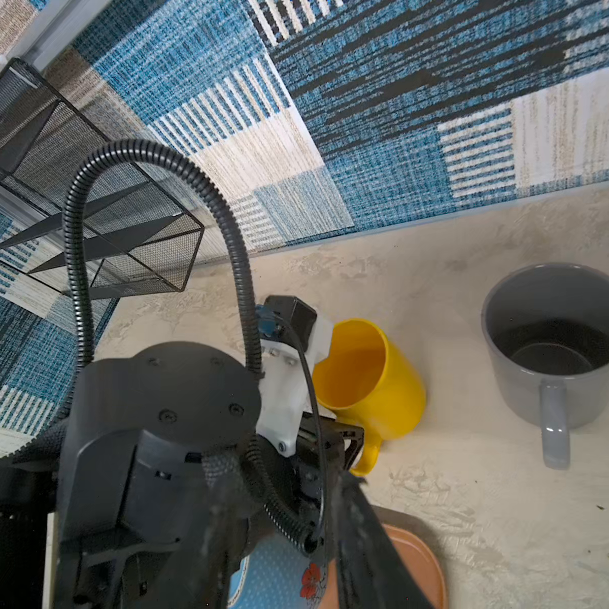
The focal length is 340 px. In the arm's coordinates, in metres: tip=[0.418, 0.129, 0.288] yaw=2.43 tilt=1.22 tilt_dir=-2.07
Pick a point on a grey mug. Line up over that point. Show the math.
Grey mug: pixel (559, 320)
Going straight down, the gripper lands at: (455, 566)
Error right in the image: about 0.132 m
Error up in the image: about 0.139 m
Image right, in the arm's axes = (cos(yaw), sin(yaw)) = (cos(2.43), sin(2.43)) = (-0.757, 0.653)
Image up, in the arm's axes = (-sin(yaw), cos(yaw)) = (-0.653, -0.757)
Move = error right * image right + error up * image up = 0.132 * (-0.757, 0.653) + 0.139 * (-0.653, -0.757) = (-0.191, -0.019) m
New position = tip + move = (0.418, 0.129) + (-0.191, -0.019) = (0.227, 0.110) m
Distance to move = sqrt((-0.191)^2 + (-0.019)^2) = 0.192 m
Lined up already (within 0.02 m)? 0.192 >= 0.02, so no
